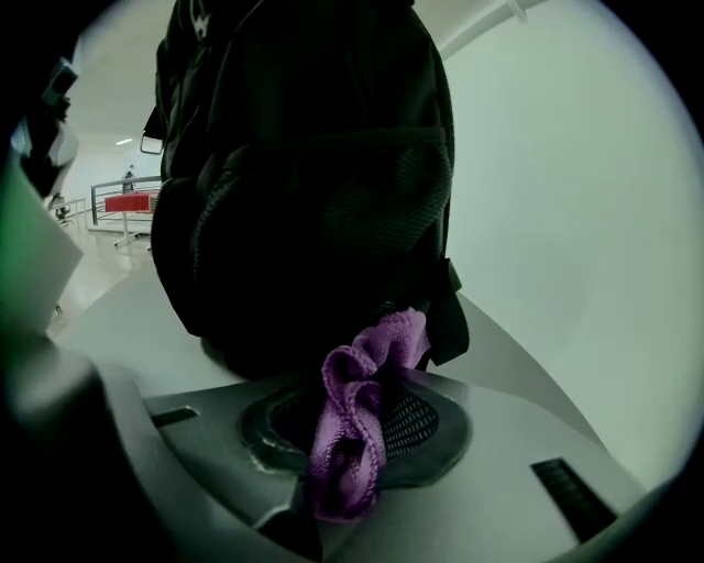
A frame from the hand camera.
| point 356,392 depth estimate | 0.08 m |
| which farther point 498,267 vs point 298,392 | point 498,267 |
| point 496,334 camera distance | 0.32 m |
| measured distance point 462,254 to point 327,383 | 0.58 m |
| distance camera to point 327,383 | 0.08 m |
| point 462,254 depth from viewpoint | 0.50 m |
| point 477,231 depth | 0.45 m |
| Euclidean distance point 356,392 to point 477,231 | 0.57 m |
